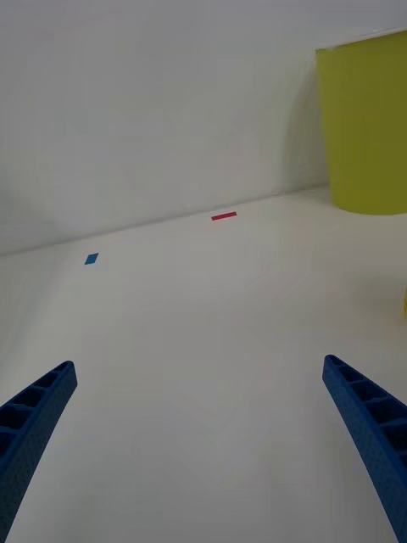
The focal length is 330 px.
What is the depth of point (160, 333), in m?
0.373
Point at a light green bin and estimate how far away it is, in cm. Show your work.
Pixel: (364, 127)
Edges: (361, 41), (361, 213)
Span in pixels = 213 − 41 = 172 px
Actual span ≈ 22.5 cm
Depth = focal length × actual span ÷ span in pixels = 330 × 22.5 ÷ 172 = 43.2 cm
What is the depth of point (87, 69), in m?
0.499
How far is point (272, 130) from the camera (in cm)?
57.2
